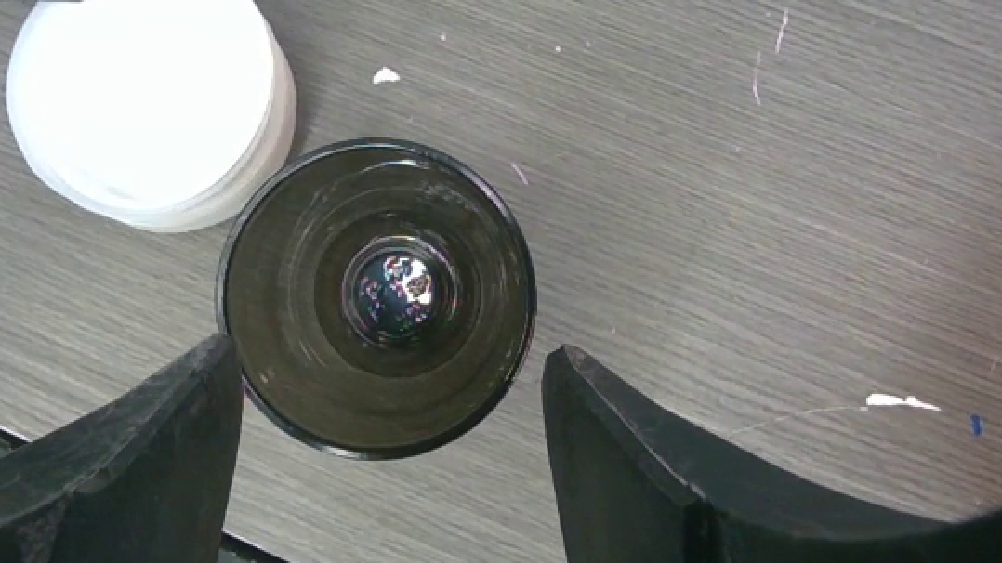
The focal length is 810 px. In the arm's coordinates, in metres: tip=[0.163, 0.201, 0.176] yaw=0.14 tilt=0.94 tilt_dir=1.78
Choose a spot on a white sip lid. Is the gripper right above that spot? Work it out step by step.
White sip lid: pixel (151, 90)
Going straight down, the gripper lands at: (420, 346)
Error right in the picture ~ -0.089 m
Error up in the picture ~ 0.082 m
Picture right, in the arm's axes = (cos(yaw), sin(yaw)) = (cos(0.14), sin(0.14)) = (0.990, 0.140)
Picture up, in the arm's axes = (-sin(yaw), cos(yaw)) = (-0.140, 0.990)
Move = error right * picture right + error up * picture up = -0.089 * (0.990, 0.140) + 0.082 * (-0.140, 0.990) = (-0.100, 0.069) m
New position = tip + move = (0.163, 0.201) + (-0.100, 0.069) = (0.063, 0.270) m
Distance to move = sqrt((-0.100)**2 + 0.069**2) = 0.121 m
Lined up (within 0.02 m)? 0.121 >= 0.02, so no
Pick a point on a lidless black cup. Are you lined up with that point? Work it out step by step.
Lidless black cup: pixel (374, 266)
Going straight down, the gripper lands at: (420, 346)
Error right in the picture ~ -0.014 m
Error up in the picture ~ 0.023 m
Picture right, in the arm's axes = (cos(yaw), sin(yaw)) = (cos(0.14), sin(0.14)) = (0.990, 0.140)
Picture up, in the arm's axes = (-sin(yaw), cos(yaw)) = (-0.140, 0.990)
Move = error right * picture right + error up * picture up = -0.014 * (0.990, 0.140) + 0.023 * (-0.140, 0.990) = (-0.017, 0.021) m
New position = tip + move = (0.163, 0.201) + (-0.017, 0.021) = (0.146, 0.222) m
Distance to move = sqrt((-0.017)**2 + 0.021**2) = 0.027 m
Lined up (within 0.02 m)? 0.027 >= 0.02, so no
